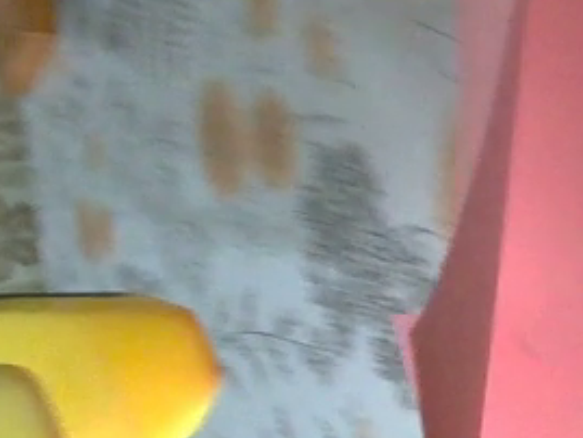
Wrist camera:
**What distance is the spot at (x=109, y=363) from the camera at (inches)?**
Around 6.6 inches.

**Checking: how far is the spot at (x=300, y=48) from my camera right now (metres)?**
0.235 metres.

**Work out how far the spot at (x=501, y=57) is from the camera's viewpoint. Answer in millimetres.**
Roughly 161 millimetres.

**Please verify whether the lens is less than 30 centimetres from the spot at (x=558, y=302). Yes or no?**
Yes

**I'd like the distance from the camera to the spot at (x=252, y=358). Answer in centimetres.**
Estimated at 29.8 centimetres.

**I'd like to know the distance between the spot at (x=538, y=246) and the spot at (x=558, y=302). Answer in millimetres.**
approx 11 millimetres

